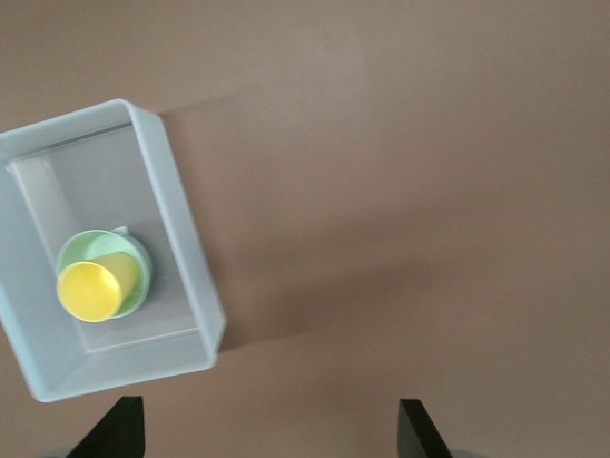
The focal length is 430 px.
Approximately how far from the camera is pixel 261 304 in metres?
0.599

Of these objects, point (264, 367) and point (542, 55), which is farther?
point (264, 367)

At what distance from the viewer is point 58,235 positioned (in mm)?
594

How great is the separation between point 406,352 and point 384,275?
0.118 meters

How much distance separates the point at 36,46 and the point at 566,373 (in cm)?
82.8

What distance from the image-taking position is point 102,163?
0.569m

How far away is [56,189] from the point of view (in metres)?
0.580

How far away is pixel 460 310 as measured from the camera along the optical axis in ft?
1.917

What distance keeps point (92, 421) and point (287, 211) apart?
1.485ft

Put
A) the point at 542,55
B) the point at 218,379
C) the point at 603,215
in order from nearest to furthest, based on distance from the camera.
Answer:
the point at 542,55 < the point at 603,215 < the point at 218,379

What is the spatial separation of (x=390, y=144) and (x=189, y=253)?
28.3 cm

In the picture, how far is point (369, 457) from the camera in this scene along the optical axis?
0.639 meters

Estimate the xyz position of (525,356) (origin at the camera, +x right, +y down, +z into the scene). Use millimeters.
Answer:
(307, 176, 593)

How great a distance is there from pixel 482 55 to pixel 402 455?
0.504 meters

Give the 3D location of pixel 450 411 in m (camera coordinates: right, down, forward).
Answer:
(0.210, 0.265, 0.616)

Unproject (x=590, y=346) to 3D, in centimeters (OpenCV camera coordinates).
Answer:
(39.1, 16.0, 58.5)

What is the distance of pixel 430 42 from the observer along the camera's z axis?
0.519 metres

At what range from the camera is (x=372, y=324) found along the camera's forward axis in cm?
59.5

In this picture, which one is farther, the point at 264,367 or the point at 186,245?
the point at 264,367

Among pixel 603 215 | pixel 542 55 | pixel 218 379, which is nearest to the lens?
pixel 542 55

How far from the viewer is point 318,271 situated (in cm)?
58.4

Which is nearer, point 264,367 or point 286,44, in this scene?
point 286,44

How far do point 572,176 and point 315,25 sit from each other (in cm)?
36.9
